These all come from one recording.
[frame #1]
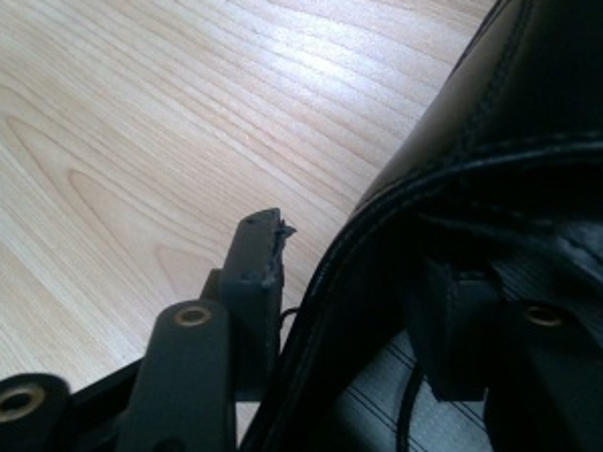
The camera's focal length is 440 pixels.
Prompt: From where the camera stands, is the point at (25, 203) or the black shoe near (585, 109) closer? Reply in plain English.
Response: The black shoe near (585, 109) is closer to the camera.

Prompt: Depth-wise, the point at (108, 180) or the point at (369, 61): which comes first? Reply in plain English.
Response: The point at (369, 61) is closer to the camera.

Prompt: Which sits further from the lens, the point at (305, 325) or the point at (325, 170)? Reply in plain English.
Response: The point at (325, 170), it's more distant.

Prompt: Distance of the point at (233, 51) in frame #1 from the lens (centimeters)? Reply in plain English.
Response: 17.9 centimetres from the camera.

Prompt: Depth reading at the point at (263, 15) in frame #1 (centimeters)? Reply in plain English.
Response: The camera is 17.6 centimetres from the point at (263, 15) in frame #1.

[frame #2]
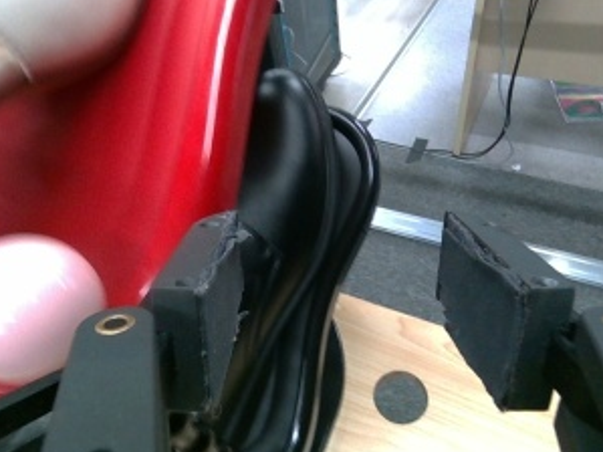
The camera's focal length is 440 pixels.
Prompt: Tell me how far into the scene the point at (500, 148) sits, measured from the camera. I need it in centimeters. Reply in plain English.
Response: The depth is 157.8 centimetres.

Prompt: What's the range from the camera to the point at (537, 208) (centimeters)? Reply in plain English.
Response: 137.5 centimetres from the camera.

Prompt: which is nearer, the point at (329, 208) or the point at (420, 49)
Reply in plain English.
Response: It looks like the point at (329, 208) is nearer.

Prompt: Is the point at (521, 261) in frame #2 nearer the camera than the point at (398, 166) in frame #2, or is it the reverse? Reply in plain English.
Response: It's the point at (521, 261) in frame #2.

